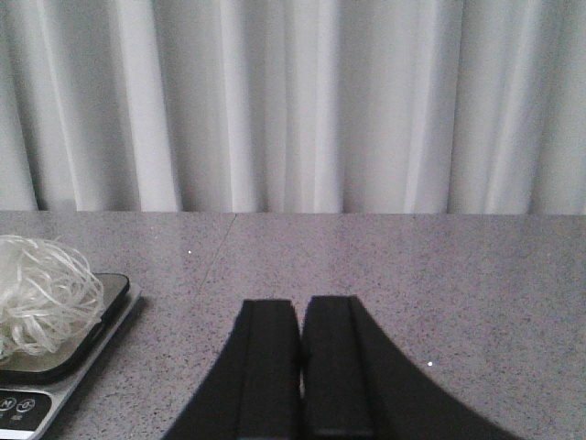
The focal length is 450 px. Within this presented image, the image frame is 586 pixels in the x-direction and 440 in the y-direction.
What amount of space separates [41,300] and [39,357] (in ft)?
0.148

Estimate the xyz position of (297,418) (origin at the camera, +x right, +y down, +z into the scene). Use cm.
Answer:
(0.1, 3.1, 6.8)

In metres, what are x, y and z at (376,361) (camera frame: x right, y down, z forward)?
(0.015, 0.026, 0.079)

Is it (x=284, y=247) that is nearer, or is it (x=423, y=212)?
(x=284, y=247)

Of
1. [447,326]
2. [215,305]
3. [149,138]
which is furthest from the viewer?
[149,138]

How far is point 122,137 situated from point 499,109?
1.883 feet

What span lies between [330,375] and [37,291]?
336 millimetres

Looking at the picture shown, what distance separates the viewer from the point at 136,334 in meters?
0.431

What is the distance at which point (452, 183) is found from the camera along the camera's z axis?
0.702 m

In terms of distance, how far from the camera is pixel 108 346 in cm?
41.5

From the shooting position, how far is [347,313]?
101 millimetres

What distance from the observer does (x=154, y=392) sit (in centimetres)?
36.2

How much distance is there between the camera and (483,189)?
69.7cm

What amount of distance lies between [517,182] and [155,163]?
0.552m

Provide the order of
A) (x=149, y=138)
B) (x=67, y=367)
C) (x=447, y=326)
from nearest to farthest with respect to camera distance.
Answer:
(x=67, y=367) < (x=447, y=326) < (x=149, y=138)

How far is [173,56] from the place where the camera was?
2.149 feet

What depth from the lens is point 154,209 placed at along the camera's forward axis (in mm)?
732

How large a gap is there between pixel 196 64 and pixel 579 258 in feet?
1.879

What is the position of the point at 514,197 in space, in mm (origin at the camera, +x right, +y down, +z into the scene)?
(340, -18, 690)

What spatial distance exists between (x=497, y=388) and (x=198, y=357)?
0.250 meters

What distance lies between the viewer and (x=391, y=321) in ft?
1.460

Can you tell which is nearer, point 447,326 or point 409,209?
point 447,326

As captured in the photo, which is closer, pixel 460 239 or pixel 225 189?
pixel 460 239
